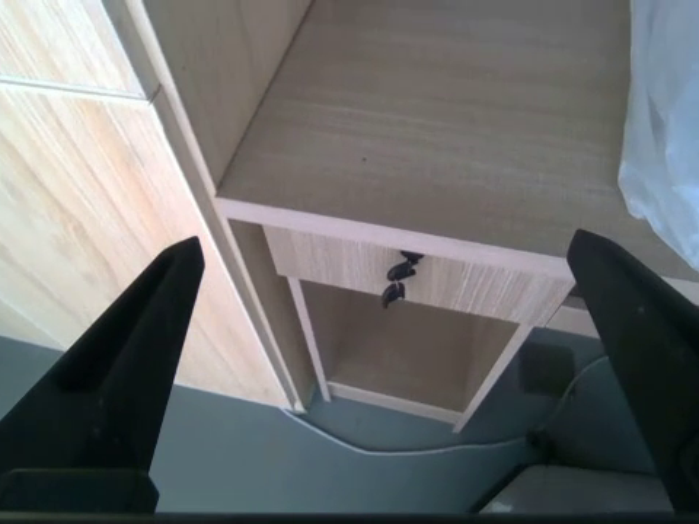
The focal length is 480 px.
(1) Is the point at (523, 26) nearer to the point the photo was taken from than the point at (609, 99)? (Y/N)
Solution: N
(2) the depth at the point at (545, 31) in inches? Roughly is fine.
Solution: 22
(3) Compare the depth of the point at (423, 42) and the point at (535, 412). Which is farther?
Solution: point at (535, 412)
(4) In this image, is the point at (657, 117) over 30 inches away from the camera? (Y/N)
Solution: N
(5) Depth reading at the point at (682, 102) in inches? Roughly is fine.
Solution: 13
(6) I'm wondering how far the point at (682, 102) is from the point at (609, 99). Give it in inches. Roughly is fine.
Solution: 6
